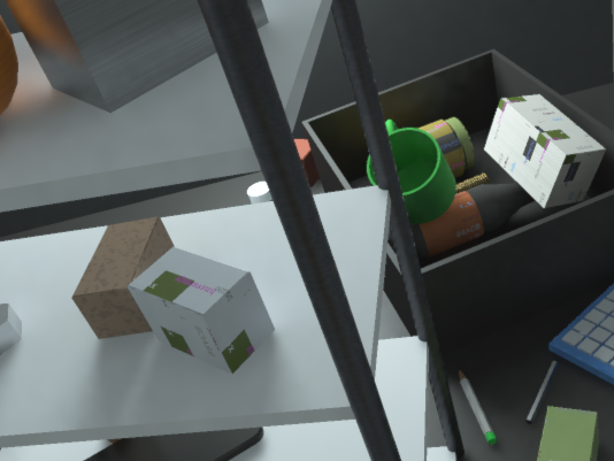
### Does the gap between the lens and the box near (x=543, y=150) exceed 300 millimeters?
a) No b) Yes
b) Yes

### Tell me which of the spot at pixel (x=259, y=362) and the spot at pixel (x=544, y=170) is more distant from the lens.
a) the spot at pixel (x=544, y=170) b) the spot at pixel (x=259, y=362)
a) the spot at pixel (x=544, y=170)

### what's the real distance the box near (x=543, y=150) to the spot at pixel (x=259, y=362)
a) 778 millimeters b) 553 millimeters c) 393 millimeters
b) 553 millimeters

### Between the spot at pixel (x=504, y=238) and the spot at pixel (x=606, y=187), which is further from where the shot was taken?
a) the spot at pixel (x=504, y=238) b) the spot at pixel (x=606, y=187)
b) the spot at pixel (x=606, y=187)

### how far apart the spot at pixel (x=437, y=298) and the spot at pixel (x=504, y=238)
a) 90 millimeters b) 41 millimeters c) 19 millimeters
a) 90 millimeters

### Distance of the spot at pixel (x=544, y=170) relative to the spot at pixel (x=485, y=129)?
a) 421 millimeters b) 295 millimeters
b) 295 millimeters

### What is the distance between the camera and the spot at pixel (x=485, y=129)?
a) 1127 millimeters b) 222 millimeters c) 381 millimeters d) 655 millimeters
a) 1127 millimeters

